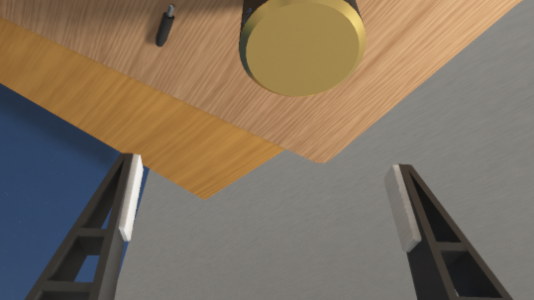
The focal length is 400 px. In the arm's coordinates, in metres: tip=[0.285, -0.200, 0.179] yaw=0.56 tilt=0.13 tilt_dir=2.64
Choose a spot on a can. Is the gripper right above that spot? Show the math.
Can: pixel (298, 11)
Spot straight below the gripper: (266, 9)
Offset right in the image ≈ 0.016 m
Offset up in the image ≈ 0.001 m
Image right, in the arm's axes = (cos(yaw), sin(yaw)) = (cos(0.56), sin(0.56)) = (0.847, 0.531)
Image up, in the arm's axes = (-sin(yaw), cos(yaw)) = (-0.531, 0.847)
Move = offset right × image right + offset up × image up = 0.016 × (0.847, 0.531) + 0.001 × (-0.531, 0.847) = (0.013, 0.009) m
Goal = tip + move = (0.285, -0.200) + (0.013, 0.009) = (0.298, -0.191) m
Length of the move = √(0.013² + 0.009²) = 0.016 m
Lined up (within 0.02 m)? 0.016 < 0.02, so yes
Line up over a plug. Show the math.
Plug: pixel (164, 26)
Spot straight below the gripper: (266, 9)
Offset right in the image ≈ -0.077 m
Offset up in the image ≈ -0.079 m
Image right, in the arm's axes = (cos(yaw), sin(yaw)) = (cos(0.56), sin(0.56)) = (0.847, 0.531)
Image up, in the arm's axes = (-sin(yaw), cos(yaw)) = (-0.531, 0.847)
Move = offset right × image right + offset up × image up = -0.077 × (0.847, 0.531) + (-0.079) × (-0.531, 0.847) = (-0.023, -0.108) m
Goal = tip + move = (0.285, -0.200) + (-0.023, -0.108) = (0.262, -0.308) m
Length of the move = √((-0.023)² + (-0.108)²) = 0.110 m
Lined up already (within 0.02 m)? 0.110 ≥ 0.02, so no
